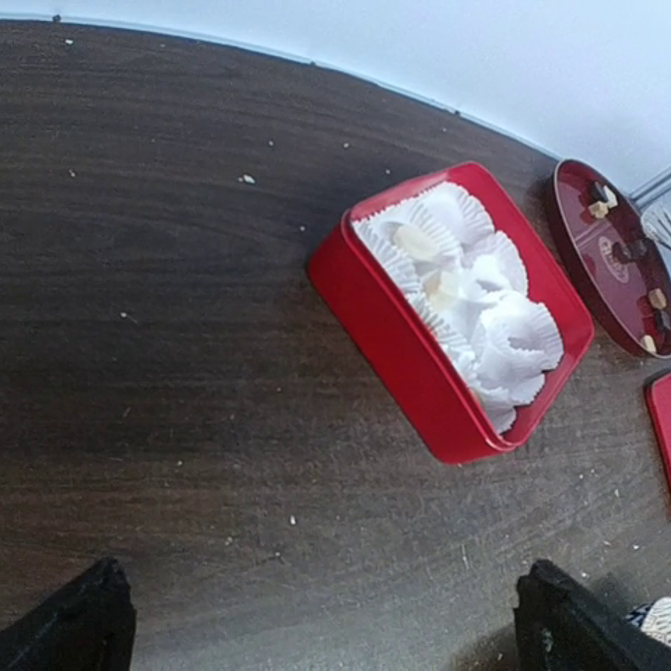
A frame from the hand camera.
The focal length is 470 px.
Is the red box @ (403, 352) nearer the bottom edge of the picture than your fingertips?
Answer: No.
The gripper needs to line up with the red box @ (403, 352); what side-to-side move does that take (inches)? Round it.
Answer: It's 2in to the right.
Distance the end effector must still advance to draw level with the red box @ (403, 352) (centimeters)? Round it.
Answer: 20cm more.
